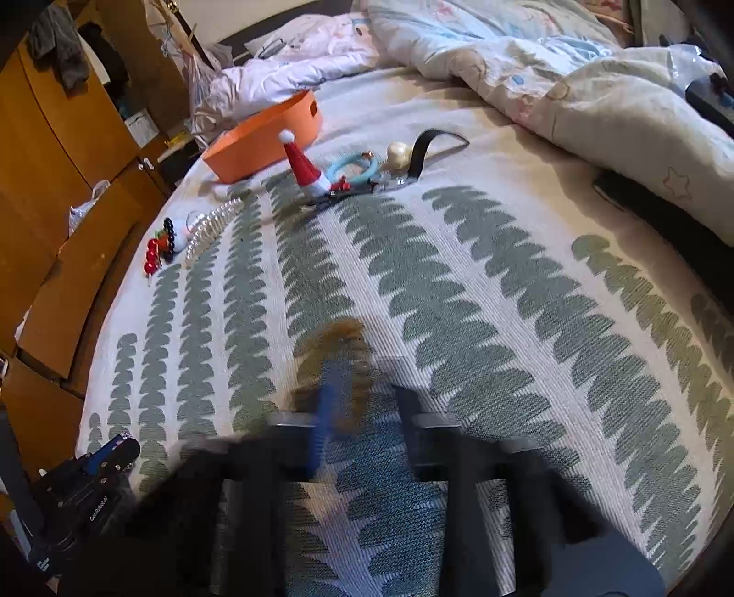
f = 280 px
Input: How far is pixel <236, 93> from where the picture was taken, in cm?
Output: Approximately 64.3 cm.
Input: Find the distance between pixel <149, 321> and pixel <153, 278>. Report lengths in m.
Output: Around 0.080 m, point to point.
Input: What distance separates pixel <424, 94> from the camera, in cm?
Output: 37.1 cm.
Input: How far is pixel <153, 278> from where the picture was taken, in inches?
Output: 12.0 in or so.
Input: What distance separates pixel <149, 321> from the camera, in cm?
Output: 25.8 cm or so.
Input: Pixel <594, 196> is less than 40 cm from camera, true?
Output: Yes
